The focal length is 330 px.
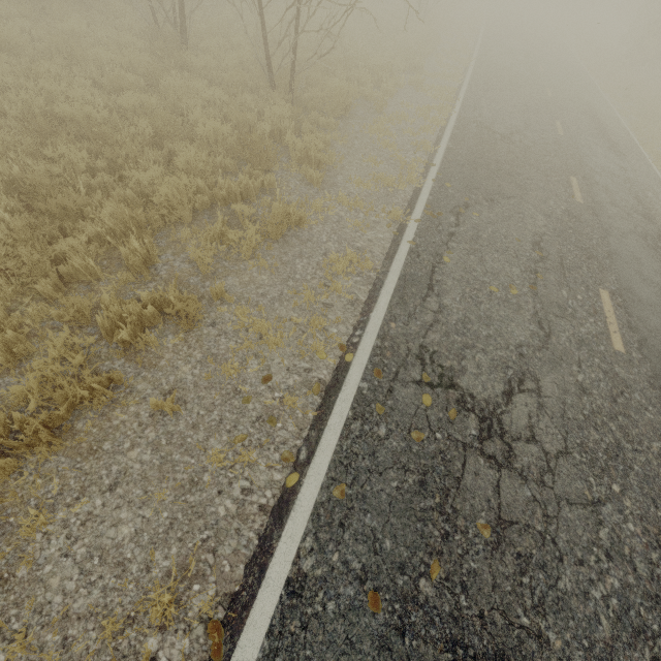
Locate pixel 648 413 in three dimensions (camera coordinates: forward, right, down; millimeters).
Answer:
(4430, 4257, 1114)

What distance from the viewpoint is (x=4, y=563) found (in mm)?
2547

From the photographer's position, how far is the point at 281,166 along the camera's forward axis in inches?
272

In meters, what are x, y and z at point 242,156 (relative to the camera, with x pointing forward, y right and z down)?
(6.94, -1.85, -3.66)

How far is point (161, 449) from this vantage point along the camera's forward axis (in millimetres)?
3240

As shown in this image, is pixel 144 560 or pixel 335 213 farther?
pixel 335 213

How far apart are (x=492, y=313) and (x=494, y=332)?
1.26 feet

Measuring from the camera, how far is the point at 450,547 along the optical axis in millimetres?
3021

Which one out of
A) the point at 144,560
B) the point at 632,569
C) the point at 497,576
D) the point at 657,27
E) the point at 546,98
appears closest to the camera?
the point at 144,560

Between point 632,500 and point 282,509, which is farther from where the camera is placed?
point 632,500

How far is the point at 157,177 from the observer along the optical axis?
18.5 ft

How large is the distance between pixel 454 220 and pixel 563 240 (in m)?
2.39

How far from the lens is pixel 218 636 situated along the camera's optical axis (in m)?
2.48

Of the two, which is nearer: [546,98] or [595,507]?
[595,507]

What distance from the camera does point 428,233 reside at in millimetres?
6160

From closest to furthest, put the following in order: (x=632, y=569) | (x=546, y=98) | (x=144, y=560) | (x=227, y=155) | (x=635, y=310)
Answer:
(x=144, y=560)
(x=632, y=569)
(x=635, y=310)
(x=227, y=155)
(x=546, y=98)

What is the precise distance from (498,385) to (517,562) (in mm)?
1913

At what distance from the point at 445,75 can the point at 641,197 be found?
905 centimetres

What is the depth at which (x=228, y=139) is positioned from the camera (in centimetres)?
673

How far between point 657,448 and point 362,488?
12.7ft

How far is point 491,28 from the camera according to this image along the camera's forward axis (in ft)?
78.4

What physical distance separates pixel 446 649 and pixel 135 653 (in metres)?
2.34

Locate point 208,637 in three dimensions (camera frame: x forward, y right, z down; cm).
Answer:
(249, -92, 232)
